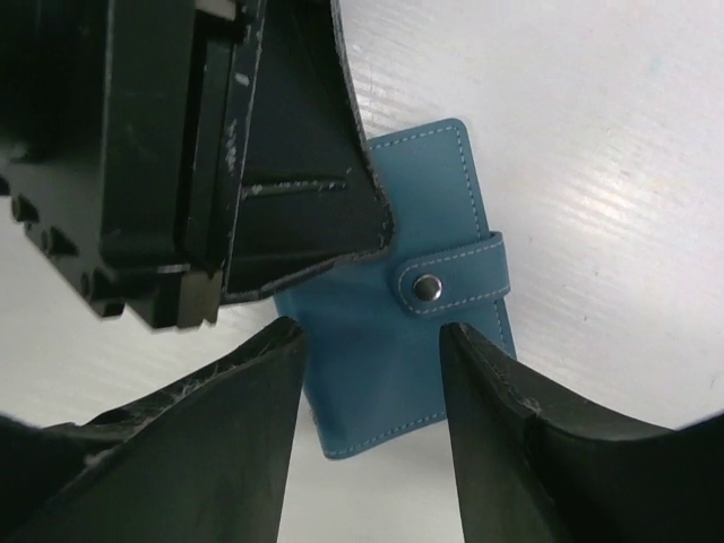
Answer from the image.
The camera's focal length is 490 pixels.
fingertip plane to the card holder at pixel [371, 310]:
0.015 m
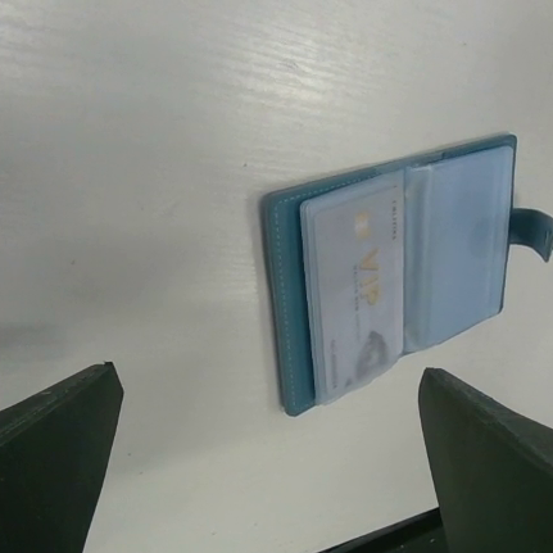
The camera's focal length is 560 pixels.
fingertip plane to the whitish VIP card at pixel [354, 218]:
0.100 m
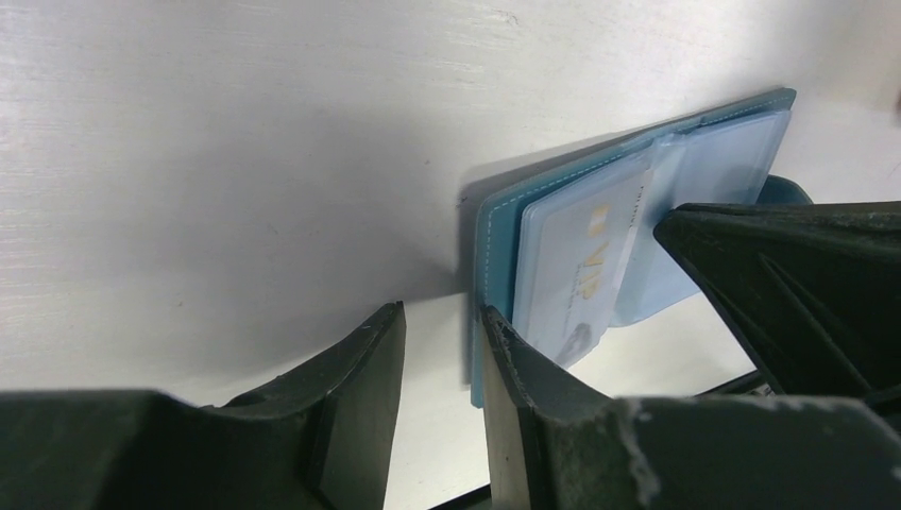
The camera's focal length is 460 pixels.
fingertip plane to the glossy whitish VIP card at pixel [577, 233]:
0.024 m
